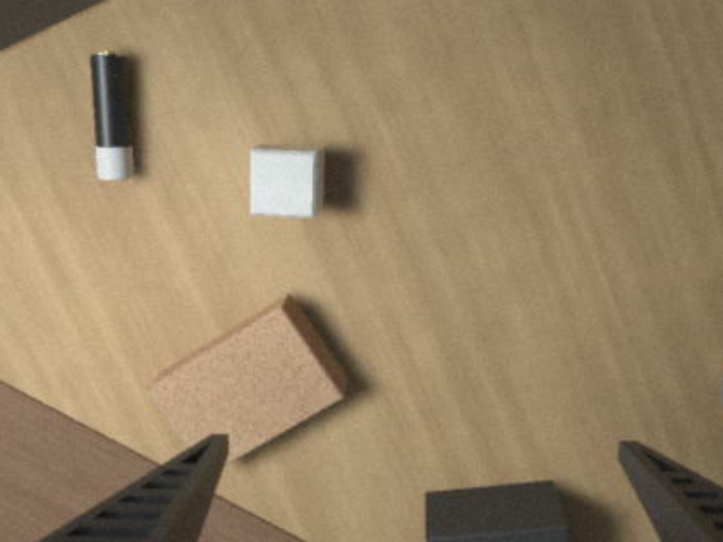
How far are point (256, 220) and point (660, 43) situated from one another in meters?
0.178

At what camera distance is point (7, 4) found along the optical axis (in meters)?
0.400

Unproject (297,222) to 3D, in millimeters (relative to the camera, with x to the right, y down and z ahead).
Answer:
(-27, -21, 316)

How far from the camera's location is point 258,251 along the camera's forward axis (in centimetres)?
32.1

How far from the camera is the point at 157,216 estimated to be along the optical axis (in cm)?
32.0

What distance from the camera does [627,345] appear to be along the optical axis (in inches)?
12.55

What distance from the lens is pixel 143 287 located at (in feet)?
1.079

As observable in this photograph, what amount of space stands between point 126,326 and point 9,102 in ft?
0.355

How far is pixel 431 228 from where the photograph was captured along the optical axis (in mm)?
312

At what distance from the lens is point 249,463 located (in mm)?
347

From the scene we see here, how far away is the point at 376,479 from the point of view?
1.130ft

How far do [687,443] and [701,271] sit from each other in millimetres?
79

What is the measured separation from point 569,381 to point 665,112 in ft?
0.395

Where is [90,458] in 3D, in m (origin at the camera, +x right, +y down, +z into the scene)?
(-0.128, 0.089, 0.351)
